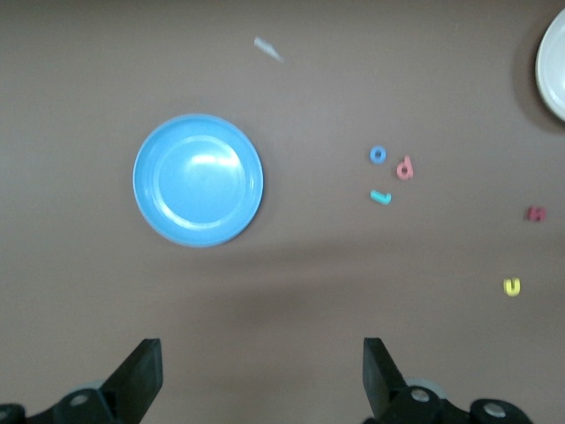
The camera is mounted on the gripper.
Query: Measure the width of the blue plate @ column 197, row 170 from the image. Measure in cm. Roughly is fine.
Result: 20
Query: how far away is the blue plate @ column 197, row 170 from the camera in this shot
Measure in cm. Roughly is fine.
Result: 54
